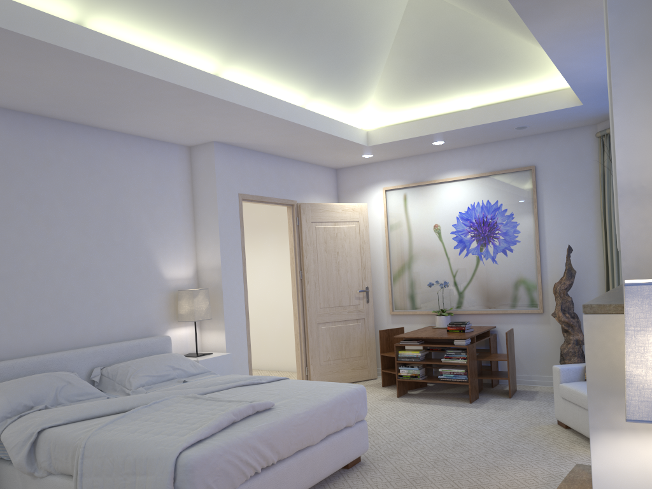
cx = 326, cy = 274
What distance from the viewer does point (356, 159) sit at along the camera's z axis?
20.7 ft

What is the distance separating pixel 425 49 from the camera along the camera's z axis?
15.6 feet

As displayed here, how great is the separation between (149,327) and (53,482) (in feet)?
6.26

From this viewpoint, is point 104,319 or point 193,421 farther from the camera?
point 104,319

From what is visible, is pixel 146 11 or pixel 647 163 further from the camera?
pixel 146 11

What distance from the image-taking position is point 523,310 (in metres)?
5.68

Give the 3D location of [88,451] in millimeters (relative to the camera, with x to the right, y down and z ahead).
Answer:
(-1161, 866, 2760)

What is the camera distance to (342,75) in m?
4.82

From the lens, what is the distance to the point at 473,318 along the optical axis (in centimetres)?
599

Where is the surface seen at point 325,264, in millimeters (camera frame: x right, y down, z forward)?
(-4, -113, 6202)

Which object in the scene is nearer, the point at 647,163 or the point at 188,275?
the point at 647,163

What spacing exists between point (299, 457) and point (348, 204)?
3775mm

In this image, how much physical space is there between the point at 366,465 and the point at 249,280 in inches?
171

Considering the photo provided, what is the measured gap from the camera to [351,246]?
6.36 metres

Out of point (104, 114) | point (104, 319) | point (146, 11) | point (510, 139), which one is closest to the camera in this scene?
point (146, 11)

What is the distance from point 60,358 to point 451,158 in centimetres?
426

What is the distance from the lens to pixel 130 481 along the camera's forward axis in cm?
257

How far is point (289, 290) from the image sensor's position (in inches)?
287

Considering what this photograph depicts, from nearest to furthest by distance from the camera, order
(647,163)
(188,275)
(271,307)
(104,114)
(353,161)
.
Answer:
(647,163), (104,114), (188,275), (353,161), (271,307)

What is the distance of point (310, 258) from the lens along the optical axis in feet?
20.1

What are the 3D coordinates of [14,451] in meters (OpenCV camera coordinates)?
(-1.66, 0.94, 3.01)

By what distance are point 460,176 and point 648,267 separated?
455cm

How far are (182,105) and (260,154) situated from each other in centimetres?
169
